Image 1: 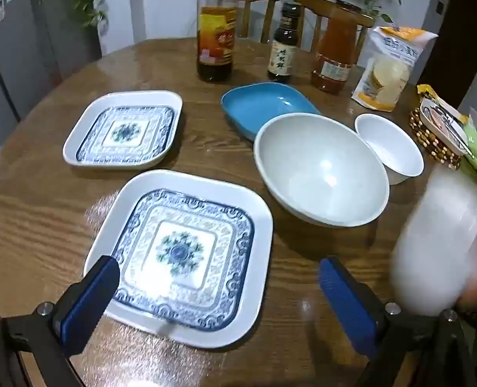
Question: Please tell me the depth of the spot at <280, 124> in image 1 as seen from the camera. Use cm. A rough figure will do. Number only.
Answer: 24

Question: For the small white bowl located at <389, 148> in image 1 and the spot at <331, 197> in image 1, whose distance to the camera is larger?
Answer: small white bowl located at <389, 148> in image 1

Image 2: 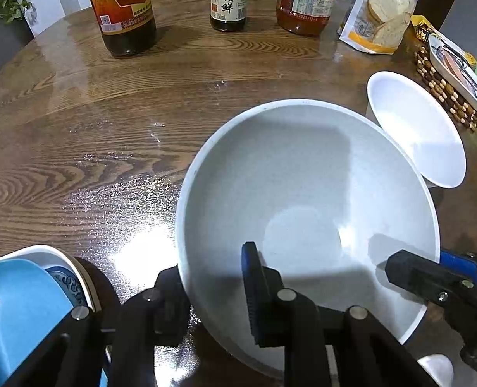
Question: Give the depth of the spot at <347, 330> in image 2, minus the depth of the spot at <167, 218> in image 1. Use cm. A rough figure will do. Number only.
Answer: -16

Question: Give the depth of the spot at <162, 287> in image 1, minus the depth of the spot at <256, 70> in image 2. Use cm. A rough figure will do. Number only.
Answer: -3

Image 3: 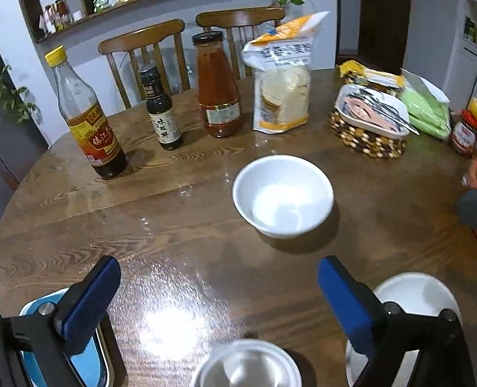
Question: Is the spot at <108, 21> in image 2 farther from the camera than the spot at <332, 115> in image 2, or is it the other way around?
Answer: spot at <108, 21> in image 2

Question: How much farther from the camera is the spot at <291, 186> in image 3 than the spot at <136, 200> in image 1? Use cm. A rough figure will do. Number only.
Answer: 9

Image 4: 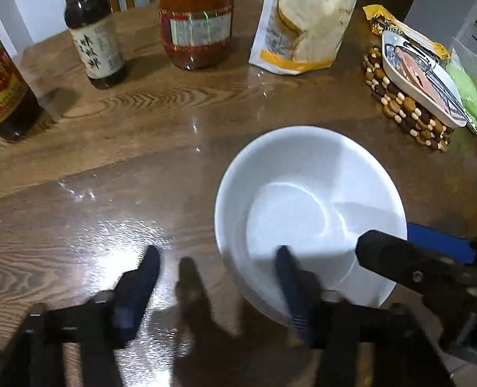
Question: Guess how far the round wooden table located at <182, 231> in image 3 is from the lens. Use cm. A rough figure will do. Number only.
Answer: 30

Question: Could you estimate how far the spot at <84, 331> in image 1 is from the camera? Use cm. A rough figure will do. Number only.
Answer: 6

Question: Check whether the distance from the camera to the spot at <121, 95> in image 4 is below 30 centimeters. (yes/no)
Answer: Yes.

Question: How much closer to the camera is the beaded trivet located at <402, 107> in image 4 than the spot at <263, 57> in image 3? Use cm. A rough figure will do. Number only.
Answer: 11

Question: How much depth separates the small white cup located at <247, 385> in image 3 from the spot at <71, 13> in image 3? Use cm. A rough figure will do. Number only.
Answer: 54

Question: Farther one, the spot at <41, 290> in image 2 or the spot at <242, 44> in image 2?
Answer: spot at <242, 44> in image 2

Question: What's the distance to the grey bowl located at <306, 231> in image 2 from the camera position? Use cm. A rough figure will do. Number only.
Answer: 15

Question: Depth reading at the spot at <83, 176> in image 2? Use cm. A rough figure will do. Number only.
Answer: 16

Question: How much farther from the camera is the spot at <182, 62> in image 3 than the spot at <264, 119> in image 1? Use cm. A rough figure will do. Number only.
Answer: 68

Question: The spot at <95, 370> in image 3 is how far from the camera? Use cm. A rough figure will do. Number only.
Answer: 16

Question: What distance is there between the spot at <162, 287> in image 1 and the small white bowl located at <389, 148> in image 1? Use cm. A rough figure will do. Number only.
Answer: 35

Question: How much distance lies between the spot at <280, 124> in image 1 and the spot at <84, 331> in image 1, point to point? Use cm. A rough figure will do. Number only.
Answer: 24

